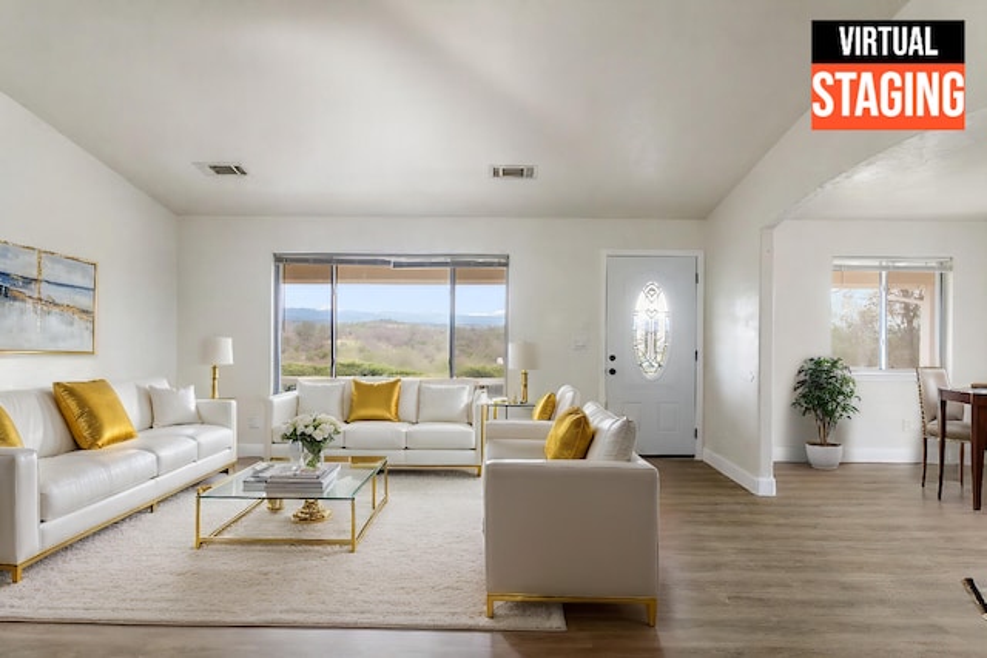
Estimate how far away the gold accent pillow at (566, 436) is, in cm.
332.7
